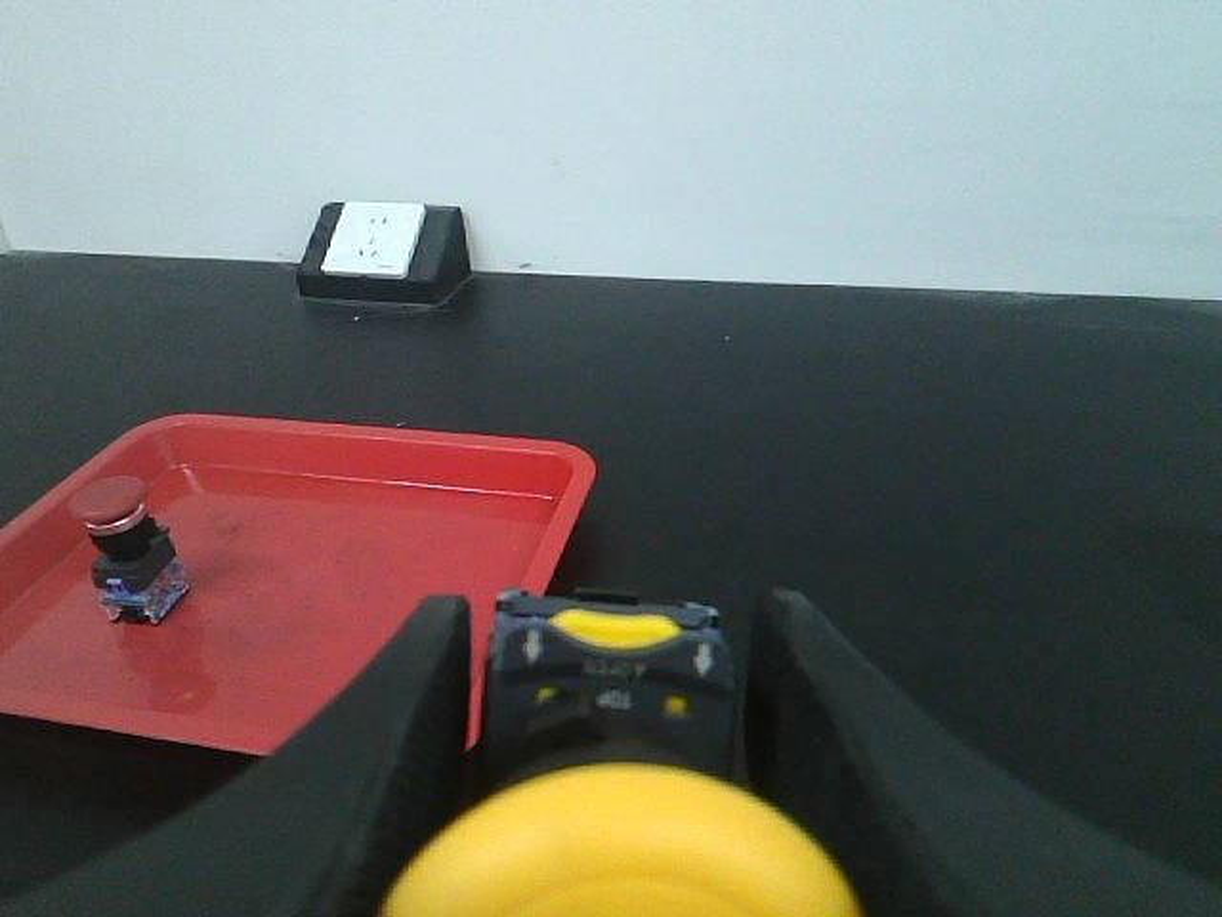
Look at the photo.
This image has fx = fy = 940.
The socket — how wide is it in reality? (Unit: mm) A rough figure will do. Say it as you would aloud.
ninety millimetres

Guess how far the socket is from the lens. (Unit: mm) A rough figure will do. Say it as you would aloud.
nine hundred fourteen millimetres

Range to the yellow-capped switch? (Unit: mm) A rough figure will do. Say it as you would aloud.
ninety-five millimetres

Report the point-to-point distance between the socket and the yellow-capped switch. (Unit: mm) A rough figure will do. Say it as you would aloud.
eight hundred seventy millimetres

